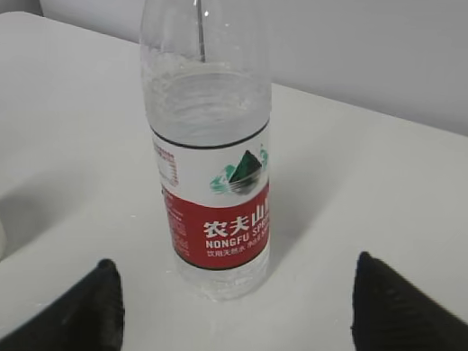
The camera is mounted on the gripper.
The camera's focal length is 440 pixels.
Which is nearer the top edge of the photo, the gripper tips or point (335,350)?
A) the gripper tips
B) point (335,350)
A

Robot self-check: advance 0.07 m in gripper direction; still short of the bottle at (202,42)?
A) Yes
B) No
A

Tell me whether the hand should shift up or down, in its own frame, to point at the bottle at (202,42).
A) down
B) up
B

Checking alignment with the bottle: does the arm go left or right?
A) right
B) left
B

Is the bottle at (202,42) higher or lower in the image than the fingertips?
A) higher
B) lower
A

